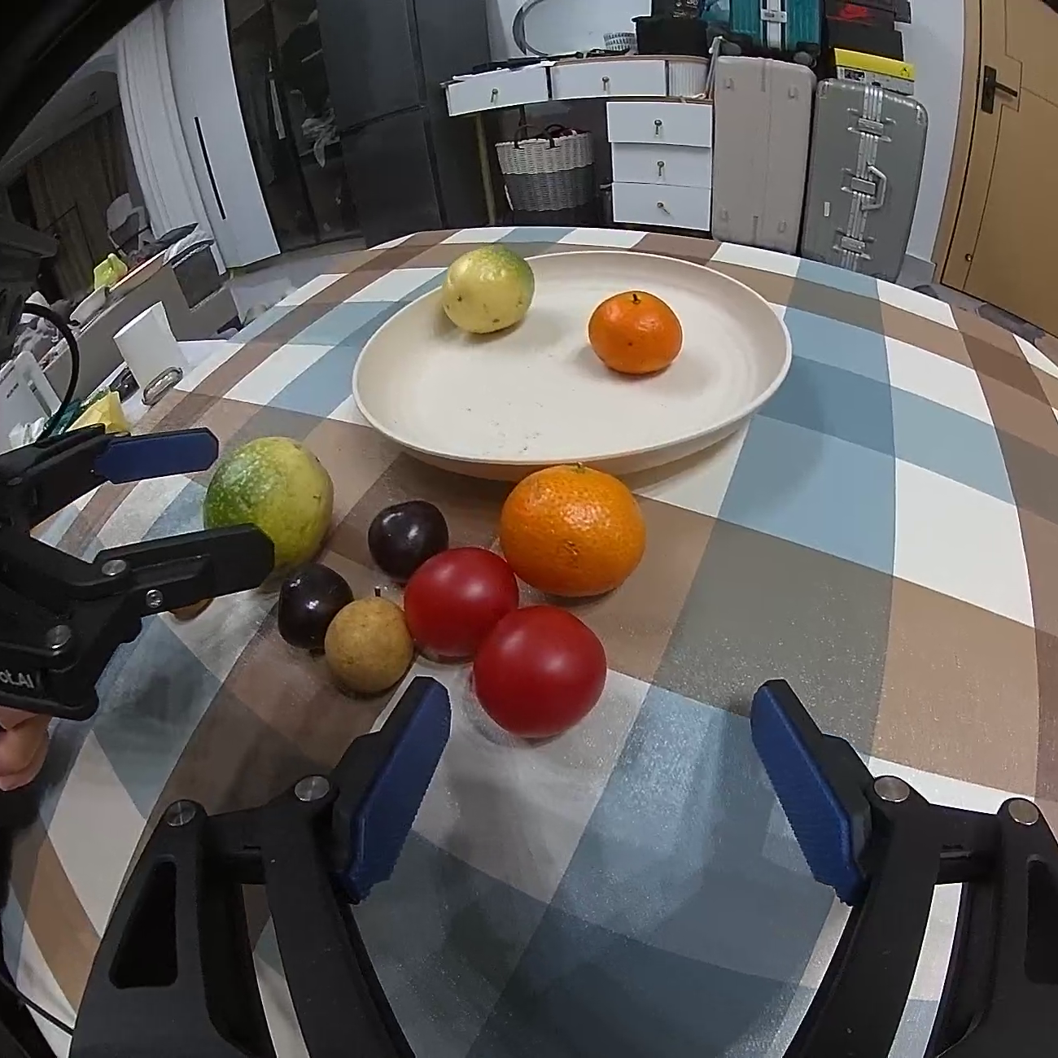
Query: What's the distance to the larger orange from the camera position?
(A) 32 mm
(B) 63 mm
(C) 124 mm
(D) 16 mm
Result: C
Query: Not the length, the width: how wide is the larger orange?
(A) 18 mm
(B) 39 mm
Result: B
